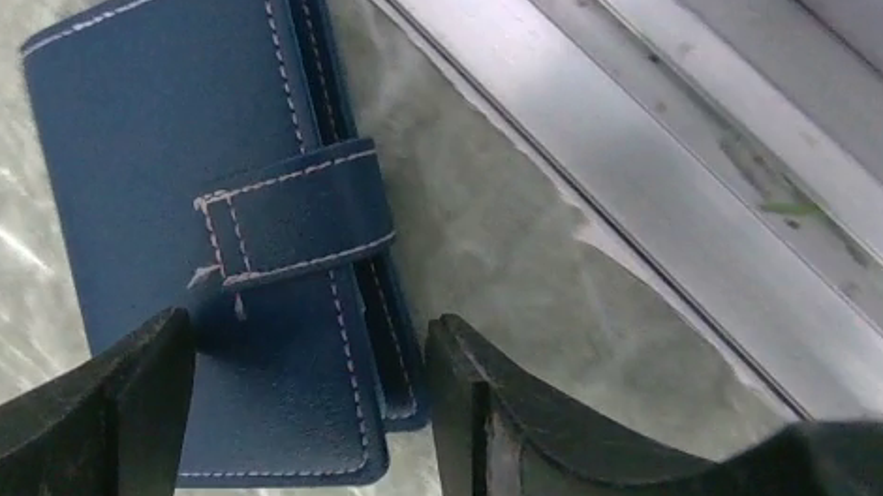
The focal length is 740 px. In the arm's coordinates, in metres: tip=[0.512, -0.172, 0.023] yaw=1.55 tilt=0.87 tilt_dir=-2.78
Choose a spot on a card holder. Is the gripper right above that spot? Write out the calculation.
Card holder: at (218, 183)
Where the gripper would land: (323, 318)
Gap right in the picture ~ -0.017 m
Gap up in the picture ~ 0.028 m
Picture right, in the arm's axes = (cos(yaw), sin(yaw)) = (cos(1.55), sin(1.55)) = (0.021, 1.000)
Picture up, in the arm's axes = (-sin(yaw), cos(yaw)) = (-1.000, 0.021)
Move = gap right * picture right + gap up * picture up = -0.017 * (0.021, 1.000) + 0.028 * (-1.000, 0.021) = (-0.028, -0.016) m
Target = tip + move = (0.512, -0.172) + (-0.028, -0.016) = (0.484, -0.188) m
Distance to move = sqrt((-0.028)**2 + (-0.016)**2) = 0.032 m
Lined up (within 0.02 m)? 0.032 >= 0.02, so no
